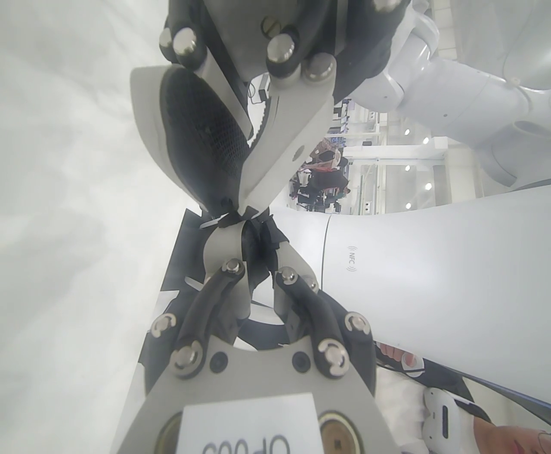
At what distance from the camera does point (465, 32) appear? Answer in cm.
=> 385.3 centimeters
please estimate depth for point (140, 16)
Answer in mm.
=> 212 millimeters
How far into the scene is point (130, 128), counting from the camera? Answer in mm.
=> 214 millimeters
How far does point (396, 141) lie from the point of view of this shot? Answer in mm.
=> 4945 millimeters
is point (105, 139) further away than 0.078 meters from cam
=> yes
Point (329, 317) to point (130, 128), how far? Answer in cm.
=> 26.7 centimeters
